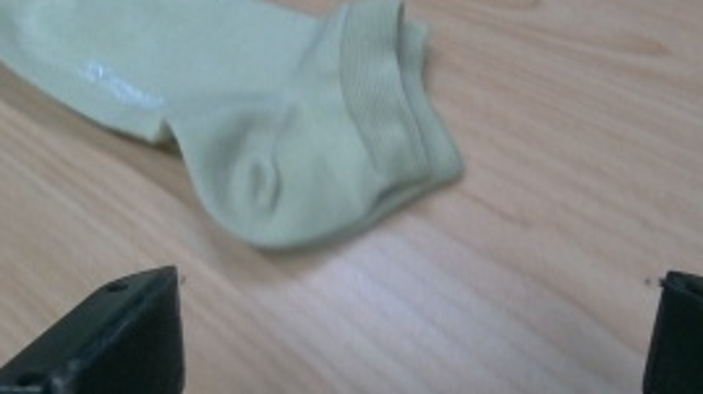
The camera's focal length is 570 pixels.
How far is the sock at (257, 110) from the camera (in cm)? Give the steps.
Actual size ≈ 15.2 cm
Edge pixels: (13, 70), (451, 142)
Apparent size = √((451 - 13)² + (142 - 70)²) = 444 px
Distance from the camera = focal length × actual size / apparent size = 570 × 15.2 / 444 = 19.5 cm
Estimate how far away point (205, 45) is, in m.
0.200
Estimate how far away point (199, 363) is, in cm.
14.8
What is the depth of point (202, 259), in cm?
16.5
